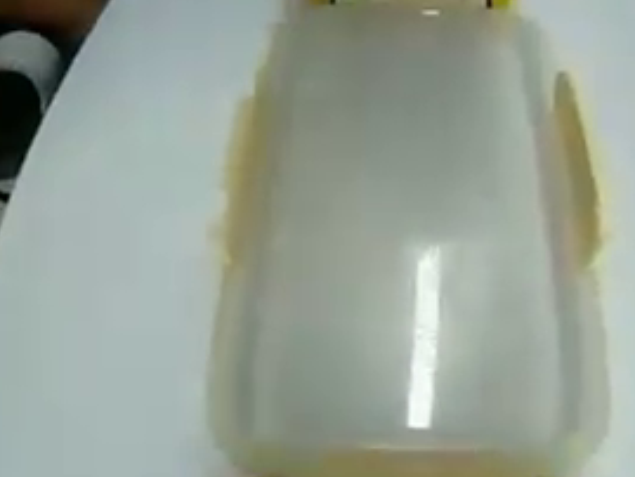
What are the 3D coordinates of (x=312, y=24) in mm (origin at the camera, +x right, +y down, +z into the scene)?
(-4, -83, 182)

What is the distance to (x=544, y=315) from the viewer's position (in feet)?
0.407

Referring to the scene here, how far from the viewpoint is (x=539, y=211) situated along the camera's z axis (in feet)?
0.442

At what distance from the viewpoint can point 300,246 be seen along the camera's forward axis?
0.459 feet

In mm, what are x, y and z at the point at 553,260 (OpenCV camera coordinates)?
(66, 6, 128)

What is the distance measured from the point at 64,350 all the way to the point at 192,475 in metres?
0.063

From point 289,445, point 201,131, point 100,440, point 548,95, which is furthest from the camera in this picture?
point 201,131

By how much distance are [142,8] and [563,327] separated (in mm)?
245

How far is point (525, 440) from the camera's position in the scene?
11.1cm

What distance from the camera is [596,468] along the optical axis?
0.114 m

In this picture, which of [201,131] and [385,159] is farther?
[201,131]

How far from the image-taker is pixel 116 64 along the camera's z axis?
21.4cm

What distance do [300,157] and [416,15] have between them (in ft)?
0.257

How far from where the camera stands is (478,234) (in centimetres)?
13.4

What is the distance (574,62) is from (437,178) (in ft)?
0.323

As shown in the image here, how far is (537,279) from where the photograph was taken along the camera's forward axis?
0.126 m

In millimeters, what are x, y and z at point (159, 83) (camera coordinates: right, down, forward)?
(-71, -66, 202)

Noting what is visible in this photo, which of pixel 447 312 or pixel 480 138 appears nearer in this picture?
pixel 447 312

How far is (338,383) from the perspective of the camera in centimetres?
12.2

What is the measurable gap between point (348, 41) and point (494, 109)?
2.37 inches

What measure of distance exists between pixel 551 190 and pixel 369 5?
104mm

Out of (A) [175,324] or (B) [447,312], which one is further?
(A) [175,324]

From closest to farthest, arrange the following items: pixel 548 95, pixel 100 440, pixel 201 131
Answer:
pixel 100 440, pixel 548 95, pixel 201 131
